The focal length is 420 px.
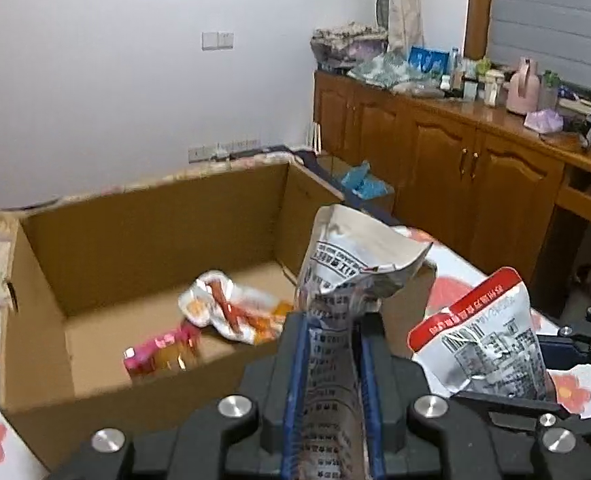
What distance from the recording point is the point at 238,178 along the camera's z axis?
445 millimetres

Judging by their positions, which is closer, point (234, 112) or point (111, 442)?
point (111, 442)

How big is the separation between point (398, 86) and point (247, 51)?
32.41 inches

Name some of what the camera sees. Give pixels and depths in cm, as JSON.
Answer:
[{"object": "long chicken-feet packet", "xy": [334, 379], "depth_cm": 11.2}, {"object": "cardboard box", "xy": [151, 236], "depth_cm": 42.5}]

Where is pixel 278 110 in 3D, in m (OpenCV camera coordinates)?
(-0.104, -0.731, 2.298)

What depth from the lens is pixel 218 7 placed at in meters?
1.834

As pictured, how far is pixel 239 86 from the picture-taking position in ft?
6.928

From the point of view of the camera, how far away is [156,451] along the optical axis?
0.073 metres

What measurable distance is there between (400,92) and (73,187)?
1.643 meters

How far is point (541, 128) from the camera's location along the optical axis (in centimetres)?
125.5

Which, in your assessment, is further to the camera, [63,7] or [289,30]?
[289,30]

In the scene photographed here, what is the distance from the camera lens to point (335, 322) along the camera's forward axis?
117mm

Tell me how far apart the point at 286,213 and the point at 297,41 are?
1966 mm

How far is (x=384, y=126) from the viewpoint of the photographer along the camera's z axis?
1870mm

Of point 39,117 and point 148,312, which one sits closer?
point 148,312

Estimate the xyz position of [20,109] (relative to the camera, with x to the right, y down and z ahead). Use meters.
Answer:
(-1.305, -0.581, 1.578)

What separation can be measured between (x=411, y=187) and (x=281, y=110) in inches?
36.29

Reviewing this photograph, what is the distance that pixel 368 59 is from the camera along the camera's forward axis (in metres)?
2.018
